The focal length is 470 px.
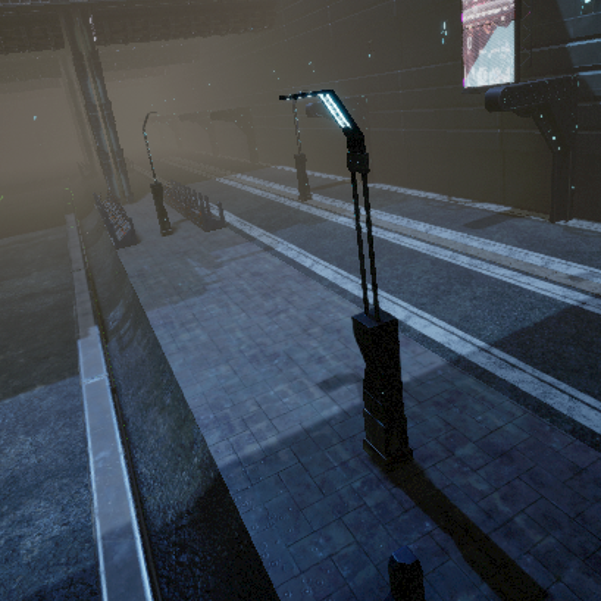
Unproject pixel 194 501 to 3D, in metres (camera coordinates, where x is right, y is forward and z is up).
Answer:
(-1.81, 8.48, -3.37)

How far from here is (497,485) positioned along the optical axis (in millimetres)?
7097

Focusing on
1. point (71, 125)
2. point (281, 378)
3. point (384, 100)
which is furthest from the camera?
point (71, 125)

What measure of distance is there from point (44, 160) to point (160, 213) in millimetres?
69009

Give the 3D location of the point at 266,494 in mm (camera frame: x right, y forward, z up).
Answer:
(-512, 7520, -2874)

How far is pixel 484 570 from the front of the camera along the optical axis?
19.9 feet

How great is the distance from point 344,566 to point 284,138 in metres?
33.9

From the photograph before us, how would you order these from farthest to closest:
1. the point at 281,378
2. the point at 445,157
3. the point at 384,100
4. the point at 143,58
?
1. the point at 143,58
2. the point at 384,100
3. the point at 445,157
4. the point at 281,378

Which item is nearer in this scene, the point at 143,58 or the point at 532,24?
the point at 532,24

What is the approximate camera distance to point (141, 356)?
43.7ft

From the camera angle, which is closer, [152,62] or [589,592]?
[589,592]

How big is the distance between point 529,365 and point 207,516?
655 centimetres

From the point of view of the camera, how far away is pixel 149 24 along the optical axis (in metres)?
27.3

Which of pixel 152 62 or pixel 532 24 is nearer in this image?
pixel 532 24

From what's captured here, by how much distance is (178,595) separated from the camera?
7410 millimetres

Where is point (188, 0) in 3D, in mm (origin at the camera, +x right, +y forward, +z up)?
(-7087, 27718, 19078)

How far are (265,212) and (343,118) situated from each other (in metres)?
18.7

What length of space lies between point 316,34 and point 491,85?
48.3 ft

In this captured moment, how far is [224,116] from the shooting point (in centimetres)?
3886

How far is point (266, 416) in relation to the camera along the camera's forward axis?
30.0 ft

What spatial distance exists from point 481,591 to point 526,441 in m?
2.66

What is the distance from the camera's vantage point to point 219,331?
1254cm

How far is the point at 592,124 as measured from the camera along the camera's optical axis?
14.8m
